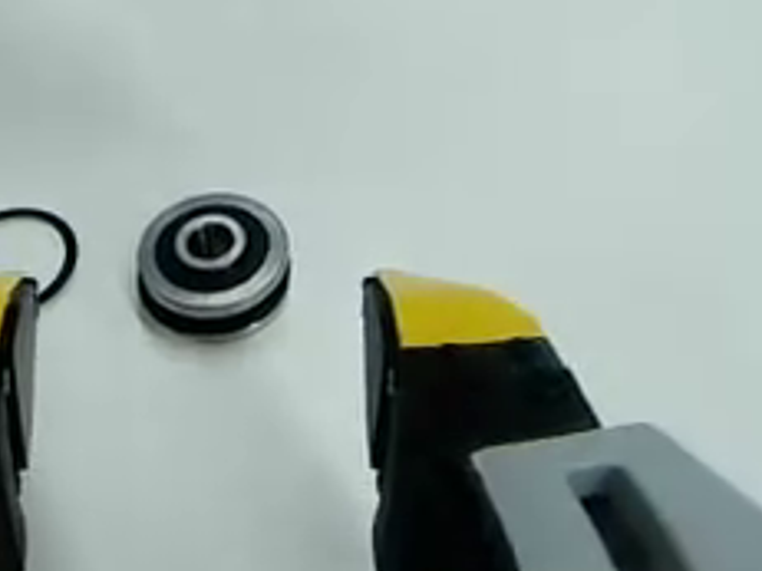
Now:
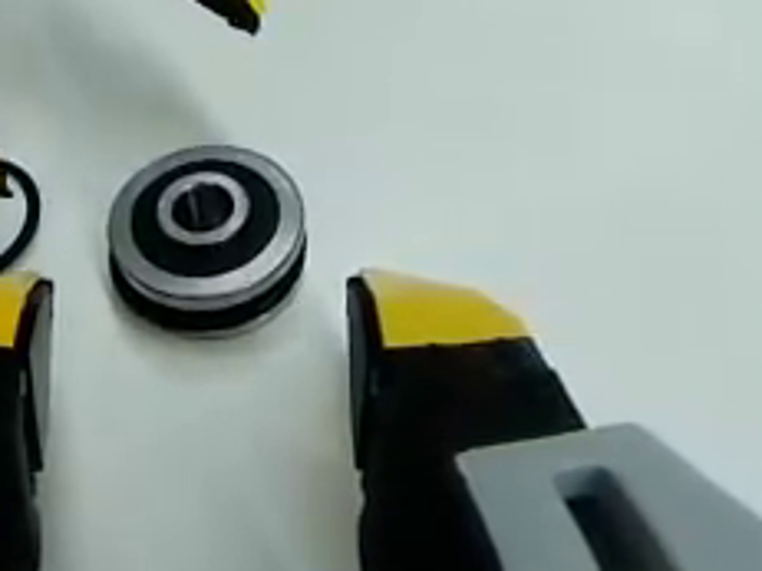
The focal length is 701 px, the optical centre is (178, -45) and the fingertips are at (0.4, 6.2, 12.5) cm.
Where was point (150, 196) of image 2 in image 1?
[169, 232]
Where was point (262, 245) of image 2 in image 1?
[256, 268]
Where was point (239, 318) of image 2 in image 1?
[239, 324]
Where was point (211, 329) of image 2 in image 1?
[218, 334]
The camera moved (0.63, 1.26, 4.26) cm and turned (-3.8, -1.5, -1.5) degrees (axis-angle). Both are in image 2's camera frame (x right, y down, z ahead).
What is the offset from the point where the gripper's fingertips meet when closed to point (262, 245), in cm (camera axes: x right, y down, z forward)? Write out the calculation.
Same point in image 1: (256, 268)
Lens distortion: too large to triangulate
Depth by eye: about 13.4 cm
Right of the camera: about 1.7 cm
Down from the camera: about 5.9 cm
Offset = (right, down, depth) - fingertips = (1.7, 5.9, 13.4) - (0.4, 6.2, 12.5) = (1.3, -0.3, 0.9) cm
Between the fingers? maybe
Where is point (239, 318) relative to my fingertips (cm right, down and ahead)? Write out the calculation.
Same point in image 1: (239, 324)
Lens distortion: too large to triangulate
Depth by eye: about 13.1 cm
Right of the camera: about 1.3 cm
Down from the camera: about 7.5 cm
Offset = (right, down, depth) - fingertips = (1.3, 7.5, 13.1) - (0.4, 6.2, 12.5) = (0.9, 1.3, 0.6) cm
Between the fingers? maybe
